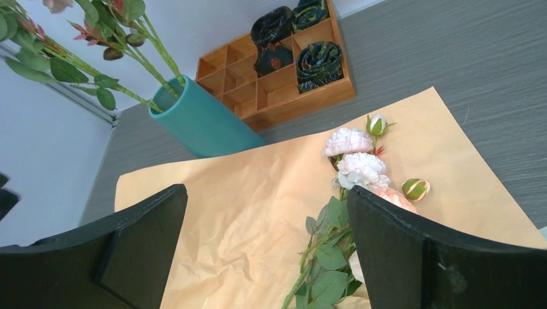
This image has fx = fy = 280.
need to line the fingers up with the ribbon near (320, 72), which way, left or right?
right
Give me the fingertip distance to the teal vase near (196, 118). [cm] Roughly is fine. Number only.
24
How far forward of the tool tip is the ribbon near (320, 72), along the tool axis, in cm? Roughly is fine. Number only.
32
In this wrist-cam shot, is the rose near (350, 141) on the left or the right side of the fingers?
right
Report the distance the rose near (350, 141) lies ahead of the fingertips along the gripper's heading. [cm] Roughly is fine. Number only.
19
